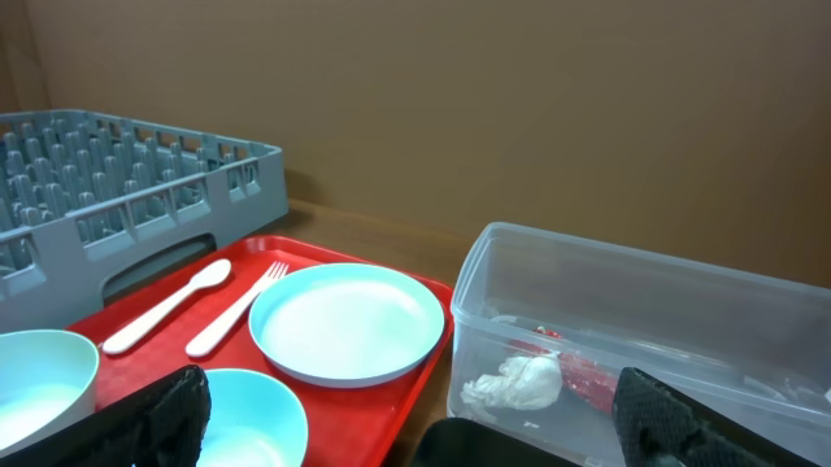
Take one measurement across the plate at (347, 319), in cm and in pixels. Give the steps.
Physical size: about 17.8 cm
Edges: (249, 325), (443, 325)
Size in pixels = 443 - 249 = 194 px
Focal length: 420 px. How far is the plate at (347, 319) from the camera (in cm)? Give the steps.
Depth = focal length * physical size / size in pixels = 420 * 17.8 / 194 = 38.5 cm
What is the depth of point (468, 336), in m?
0.278
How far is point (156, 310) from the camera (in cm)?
39.8
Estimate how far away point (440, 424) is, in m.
0.269
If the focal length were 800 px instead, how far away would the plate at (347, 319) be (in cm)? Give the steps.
Depth = focal length * physical size / size in pixels = 800 * 17.8 / 194 = 73.4 cm
